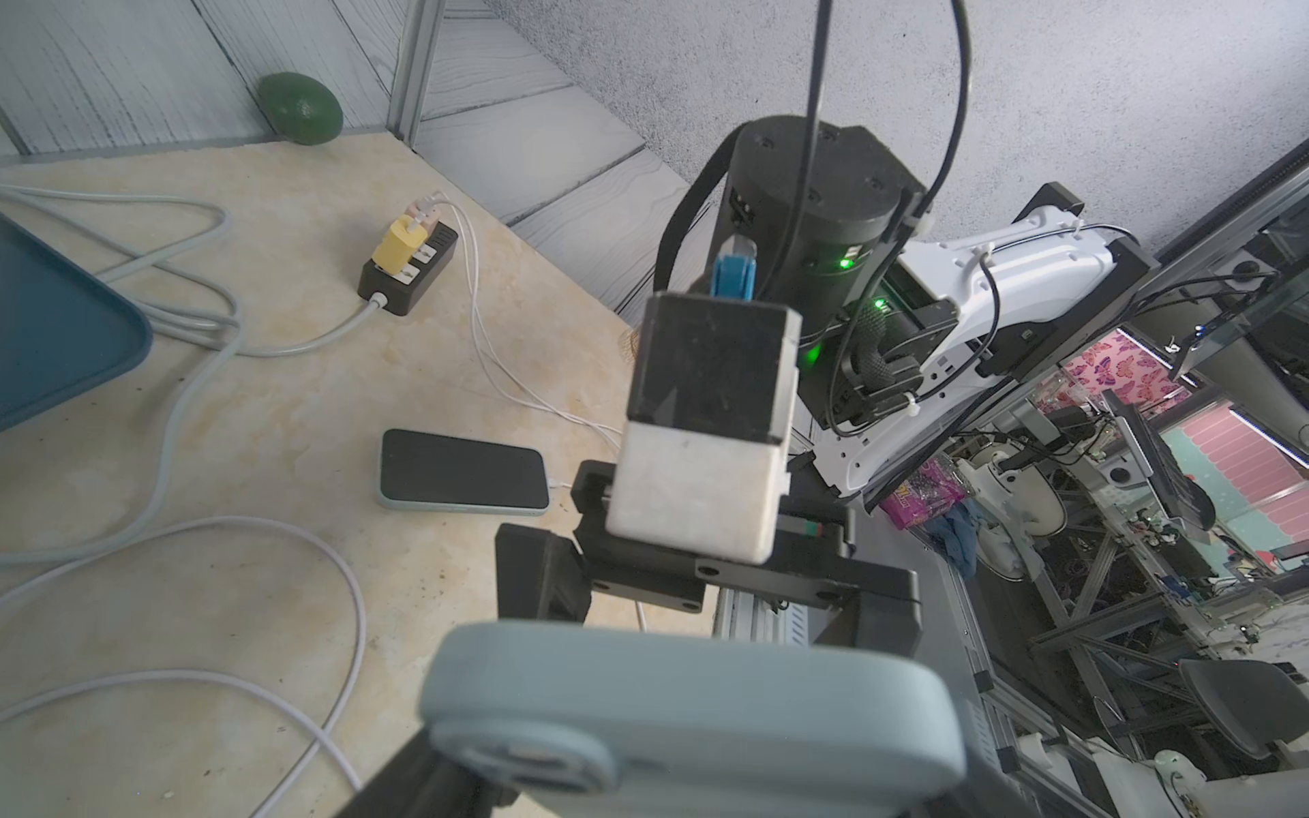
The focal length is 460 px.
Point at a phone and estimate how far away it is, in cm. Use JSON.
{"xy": [438, 472], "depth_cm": 39.9}
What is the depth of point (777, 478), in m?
0.084
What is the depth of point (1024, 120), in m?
0.608
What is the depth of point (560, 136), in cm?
69.8
